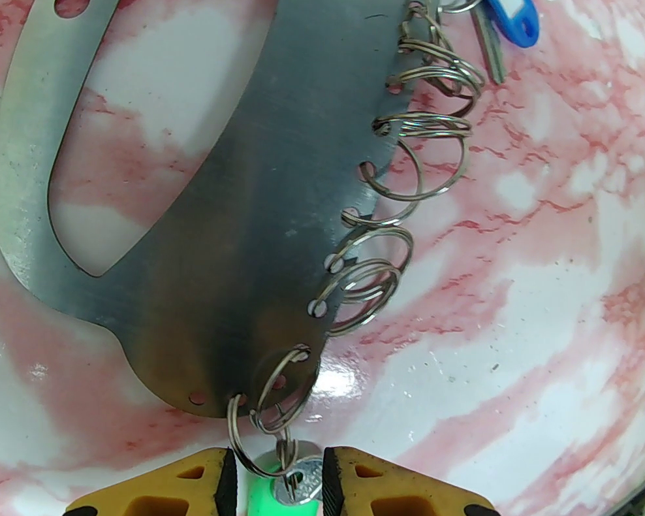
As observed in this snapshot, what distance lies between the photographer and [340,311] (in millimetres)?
105

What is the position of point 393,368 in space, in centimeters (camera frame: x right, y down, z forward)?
(1.9, 3.0, 11.6)

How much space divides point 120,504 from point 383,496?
0.05 m

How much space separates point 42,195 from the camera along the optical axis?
0.07 meters

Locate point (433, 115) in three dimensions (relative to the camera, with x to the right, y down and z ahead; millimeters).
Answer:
(25, -32, 93)

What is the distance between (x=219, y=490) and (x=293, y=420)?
0.04 m

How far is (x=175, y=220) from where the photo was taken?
82 mm

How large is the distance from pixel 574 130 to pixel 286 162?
0.11 meters

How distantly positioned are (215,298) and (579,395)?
169 millimetres

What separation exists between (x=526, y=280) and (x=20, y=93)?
14.6 cm

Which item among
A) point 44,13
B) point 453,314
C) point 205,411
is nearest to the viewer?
point 44,13

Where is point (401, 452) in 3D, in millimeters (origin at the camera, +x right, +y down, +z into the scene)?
(25, 60, 125)

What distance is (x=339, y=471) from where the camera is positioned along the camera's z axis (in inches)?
3.08

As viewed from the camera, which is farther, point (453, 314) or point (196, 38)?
point (453, 314)

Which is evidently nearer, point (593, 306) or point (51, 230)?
point (51, 230)

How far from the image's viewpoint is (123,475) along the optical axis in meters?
0.09

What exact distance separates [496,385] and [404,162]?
0.271ft

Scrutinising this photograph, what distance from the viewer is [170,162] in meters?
0.08

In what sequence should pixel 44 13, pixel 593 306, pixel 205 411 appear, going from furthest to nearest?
pixel 593 306, pixel 205 411, pixel 44 13

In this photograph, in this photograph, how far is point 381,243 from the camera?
0.11 metres

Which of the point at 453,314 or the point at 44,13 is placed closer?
the point at 44,13

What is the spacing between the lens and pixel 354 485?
0.07m

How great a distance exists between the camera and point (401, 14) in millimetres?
84
